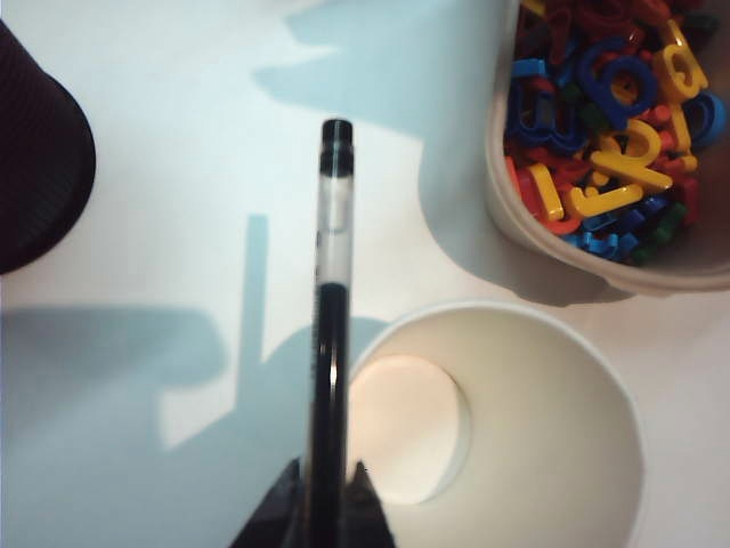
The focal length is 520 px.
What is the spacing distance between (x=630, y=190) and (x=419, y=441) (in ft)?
0.413

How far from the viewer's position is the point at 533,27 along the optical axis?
20.3cm

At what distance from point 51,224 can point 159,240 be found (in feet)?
0.111

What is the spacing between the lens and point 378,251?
0.666 feet

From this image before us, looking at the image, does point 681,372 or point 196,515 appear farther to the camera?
point 681,372

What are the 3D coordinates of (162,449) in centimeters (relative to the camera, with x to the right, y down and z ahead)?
(-7.2, 5.9, 17.7)

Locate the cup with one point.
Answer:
[502, 424]

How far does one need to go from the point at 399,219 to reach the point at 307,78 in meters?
0.068

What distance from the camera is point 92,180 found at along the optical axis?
18.7 cm

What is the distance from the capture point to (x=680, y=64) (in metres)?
0.213

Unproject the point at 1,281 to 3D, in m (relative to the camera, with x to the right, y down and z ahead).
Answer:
(-0.127, 0.002, 0.176)

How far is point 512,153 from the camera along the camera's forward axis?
0.196 meters

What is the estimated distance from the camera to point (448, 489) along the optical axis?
18.6 centimetres

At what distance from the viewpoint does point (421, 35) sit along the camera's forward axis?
0.730 ft

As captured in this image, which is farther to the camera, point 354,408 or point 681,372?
point 681,372

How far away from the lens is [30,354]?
0.572 ft

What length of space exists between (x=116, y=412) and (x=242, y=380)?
4.2cm
